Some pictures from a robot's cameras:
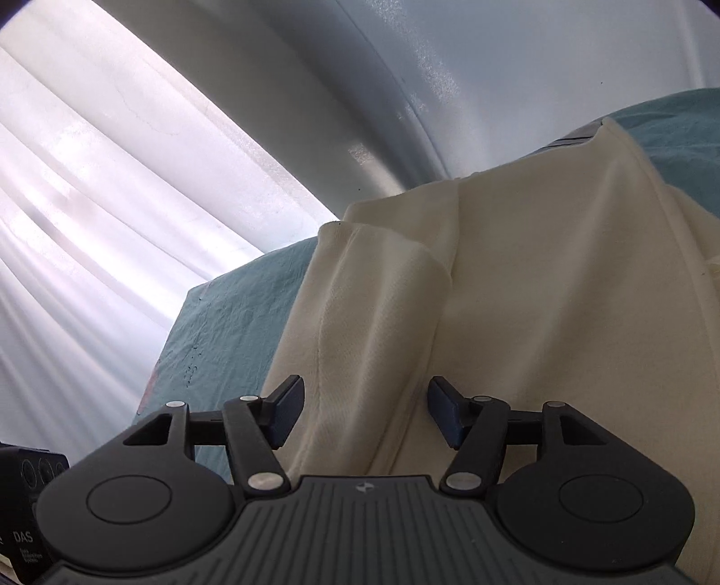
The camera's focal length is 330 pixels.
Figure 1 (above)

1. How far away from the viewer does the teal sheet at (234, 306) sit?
Approximately 48.2 centimetres.
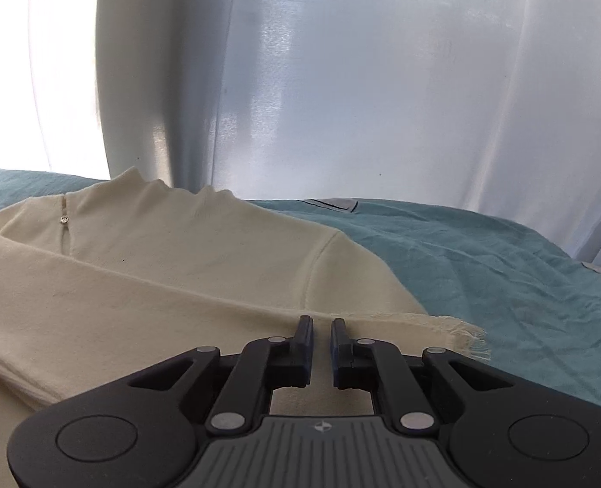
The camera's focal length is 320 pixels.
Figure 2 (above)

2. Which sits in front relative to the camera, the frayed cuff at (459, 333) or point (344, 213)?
The frayed cuff at (459, 333).
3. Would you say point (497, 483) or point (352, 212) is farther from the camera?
Point (352, 212).
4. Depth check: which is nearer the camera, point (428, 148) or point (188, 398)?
Point (188, 398).
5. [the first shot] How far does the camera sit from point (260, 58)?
Approximately 26.4 centimetres.
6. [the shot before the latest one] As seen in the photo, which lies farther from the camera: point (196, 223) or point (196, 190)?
Point (196, 223).
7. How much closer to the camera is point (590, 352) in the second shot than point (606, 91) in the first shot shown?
7.2 centimetres.
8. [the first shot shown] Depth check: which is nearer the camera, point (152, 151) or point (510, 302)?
Point (510, 302).
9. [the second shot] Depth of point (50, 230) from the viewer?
Approximately 23.4 centimetres.
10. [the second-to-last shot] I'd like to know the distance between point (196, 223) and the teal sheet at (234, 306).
Approximately 22.5 centimetres.
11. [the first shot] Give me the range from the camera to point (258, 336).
Approximately 38.8 centimetres.
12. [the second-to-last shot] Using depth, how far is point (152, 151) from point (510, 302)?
Approximately 54.6 centimetres.
